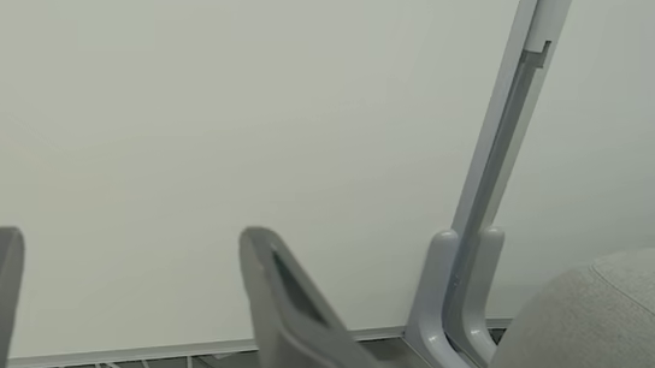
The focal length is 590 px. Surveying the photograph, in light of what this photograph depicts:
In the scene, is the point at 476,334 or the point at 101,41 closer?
the point at 101,41

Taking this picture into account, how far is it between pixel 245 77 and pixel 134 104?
12.7 centimetres

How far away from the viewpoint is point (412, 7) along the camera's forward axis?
723mm

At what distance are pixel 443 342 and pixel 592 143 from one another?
0.343 m

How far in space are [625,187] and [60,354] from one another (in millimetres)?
847

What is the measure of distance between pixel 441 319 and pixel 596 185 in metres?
0.292

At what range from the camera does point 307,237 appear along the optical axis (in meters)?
0.787

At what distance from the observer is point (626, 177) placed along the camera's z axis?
1.001m

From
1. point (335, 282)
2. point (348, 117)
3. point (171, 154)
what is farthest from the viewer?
point (335, 282)

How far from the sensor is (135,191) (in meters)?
0.652

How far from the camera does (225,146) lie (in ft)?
2.236

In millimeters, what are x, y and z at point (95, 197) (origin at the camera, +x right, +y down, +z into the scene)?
(-257, 15, 631)

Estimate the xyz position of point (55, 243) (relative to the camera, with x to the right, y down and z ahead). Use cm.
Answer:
(-30.7, 6.9, 62.9)

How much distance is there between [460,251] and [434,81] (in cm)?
27.9

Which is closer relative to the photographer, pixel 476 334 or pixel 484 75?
pixel 484 75

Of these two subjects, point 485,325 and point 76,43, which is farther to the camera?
point 485,325

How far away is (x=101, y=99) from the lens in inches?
23.31

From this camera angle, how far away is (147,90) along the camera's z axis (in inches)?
24.11

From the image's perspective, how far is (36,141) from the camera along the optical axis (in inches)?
22.66

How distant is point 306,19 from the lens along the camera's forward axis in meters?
0.668

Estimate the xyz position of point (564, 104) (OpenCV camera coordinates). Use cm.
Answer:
(29.9, -10.4, 88.7)

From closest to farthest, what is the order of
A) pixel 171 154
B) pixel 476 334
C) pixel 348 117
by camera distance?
1. pixel 171 154
2. pixel 348 117
3. pixel 476 334

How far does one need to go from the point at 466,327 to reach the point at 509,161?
258 mm
